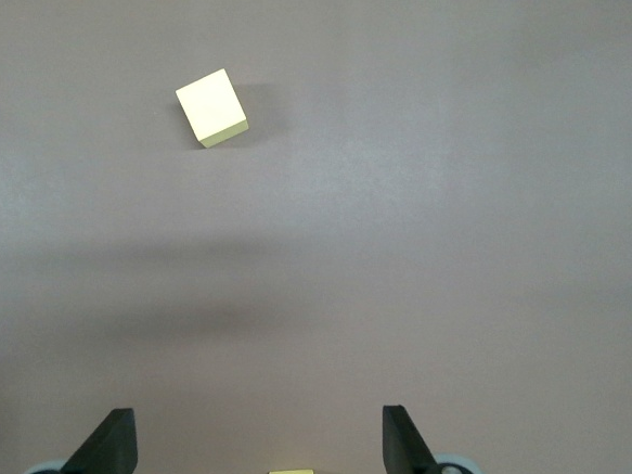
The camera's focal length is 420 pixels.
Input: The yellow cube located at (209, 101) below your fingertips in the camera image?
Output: no
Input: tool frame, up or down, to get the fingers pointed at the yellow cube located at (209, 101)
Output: up
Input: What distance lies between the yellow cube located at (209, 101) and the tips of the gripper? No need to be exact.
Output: approximately 39 centimetres
